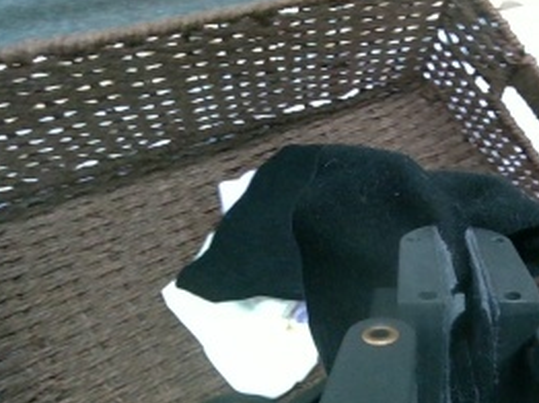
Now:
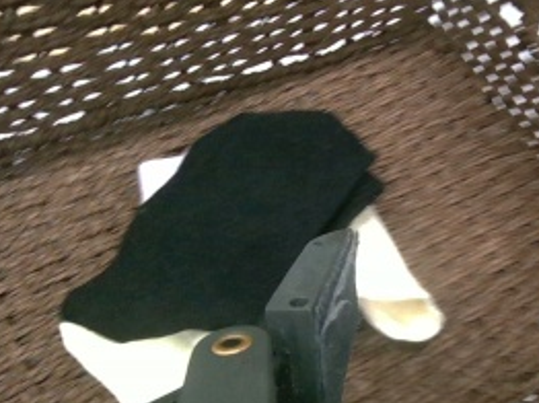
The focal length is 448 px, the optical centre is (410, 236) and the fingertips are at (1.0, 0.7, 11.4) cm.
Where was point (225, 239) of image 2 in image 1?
[283, 237]
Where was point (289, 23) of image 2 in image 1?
[321, 79]
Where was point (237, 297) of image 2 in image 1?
[293, 276]
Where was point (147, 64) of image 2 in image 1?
[219, 108]
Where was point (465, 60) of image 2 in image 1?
[450, 108]
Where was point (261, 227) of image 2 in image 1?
[310, 229]
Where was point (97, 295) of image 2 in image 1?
[201, 271]
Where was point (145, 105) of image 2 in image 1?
[211, 135]
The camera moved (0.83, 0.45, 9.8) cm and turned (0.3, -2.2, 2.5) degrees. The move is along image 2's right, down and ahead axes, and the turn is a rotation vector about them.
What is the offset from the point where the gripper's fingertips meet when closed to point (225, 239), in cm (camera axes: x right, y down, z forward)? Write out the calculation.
Same point in image 1: (283, 237)
Lens distortion: small
Corrected for the turn = (283, 237) rotated by (-0.3, 2.2, -2.5) degrees = (302, 244)
Disparity in x = 302 - 225 = 77 px
Pixels from centre = 302 - 410 = -108 px
Depth = (focal length × move right - pixels from centre × move ahead) / disparity = (448 × 0.83 - (-108) × 9.8) / 77 = (371.84 - (-1058.4)) / 77 = 1430.24 / 77 = 18.6 cm
Right of the camera = (x - centre x) × depth / focal length = (225 - 410) × 18.6 / 448 = -7.7 cm
Down from the camera = (y - centre y) × depth / focal length = (239 - 236) × 18.6 / 448 = 0.1 cm
From the fingertips = (right, down, depth) - fingertips = (-7.7, 0.1, 18.6) - (1.0, 0.7, 11.4) = (-8.7, -0.6, 7.2) cm
Is that point where the fingertips would close? no
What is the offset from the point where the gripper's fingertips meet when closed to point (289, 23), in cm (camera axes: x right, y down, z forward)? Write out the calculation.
Same point in image 1: (321, 79)
Lens distortion: small
Corrected for the turn = (321, 79) rotated by (-0.3, 2.2, -2.5) degrees = (332, 86)
Disparity in y = 86 - 23 = 63 px
Pixels from centre = 86 - 236 = -150 px
Depth = (focal length × move down - pixels from centre × move ahead) / disparity = (448 × 0.45 - (-150) × 9.8) / 63 = (201.6 - (-1470)) / 63 = 1671.6 / 63 = 26.5 cm
Right of the camera = (x - centre x) × depth / focal length = (289 - 410) × 26.5 / 448 = -7.2 cm
Down from the camera = (y - centre y) × depth / focal length = (23 - 236) × 26.5 / 448 = -12.6 cm
From the fingertips = (right, down, depth) - fingertips = (-7.2, -12.6, 26.5) - (1.0, 0.7, 11.4) = (-8.2, -13.3, 15.1) cm
Is that point where the fingertips would close? no
